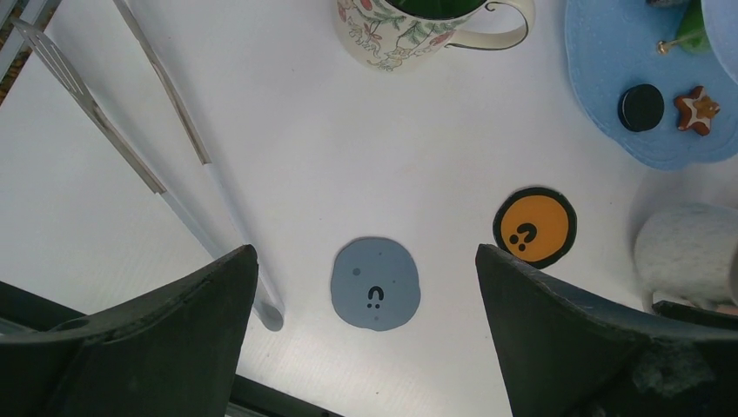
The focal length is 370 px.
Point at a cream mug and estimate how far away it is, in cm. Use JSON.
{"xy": [392, 36], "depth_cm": 25.9}
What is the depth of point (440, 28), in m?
0.242
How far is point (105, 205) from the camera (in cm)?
29.7
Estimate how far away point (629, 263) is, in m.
0.395
